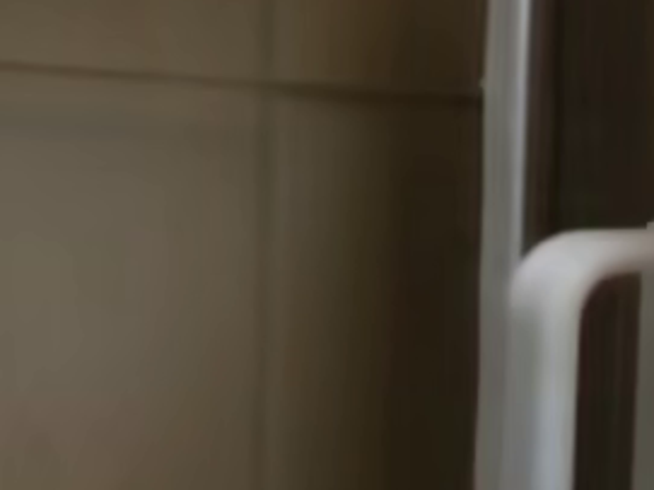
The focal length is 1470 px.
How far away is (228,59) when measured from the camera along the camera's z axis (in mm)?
321

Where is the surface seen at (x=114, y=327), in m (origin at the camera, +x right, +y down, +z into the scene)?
(-0.046, 0.018, 0.318)

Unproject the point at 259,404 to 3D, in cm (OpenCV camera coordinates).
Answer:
(-1.5, 3.6, 33.5)

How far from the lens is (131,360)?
12.63 inches

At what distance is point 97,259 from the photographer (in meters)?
0.315

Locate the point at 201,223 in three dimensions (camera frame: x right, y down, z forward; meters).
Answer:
(-0.028, -0.005, 0.324)

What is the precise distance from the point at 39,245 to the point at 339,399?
0.265ft

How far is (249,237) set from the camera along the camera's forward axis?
32.9 centimetres

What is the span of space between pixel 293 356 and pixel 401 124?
0.195ft

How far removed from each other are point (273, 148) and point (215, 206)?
1.9cm

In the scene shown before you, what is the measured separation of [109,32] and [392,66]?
6.8cm

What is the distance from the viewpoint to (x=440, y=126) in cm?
34.6

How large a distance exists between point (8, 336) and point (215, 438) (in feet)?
0.176

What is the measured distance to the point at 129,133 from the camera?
0.314m

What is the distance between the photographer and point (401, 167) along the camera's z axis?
34.3 cm

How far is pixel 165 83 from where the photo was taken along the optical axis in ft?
1.038

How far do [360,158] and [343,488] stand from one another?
0.255 feet

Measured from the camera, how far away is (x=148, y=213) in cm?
31.8
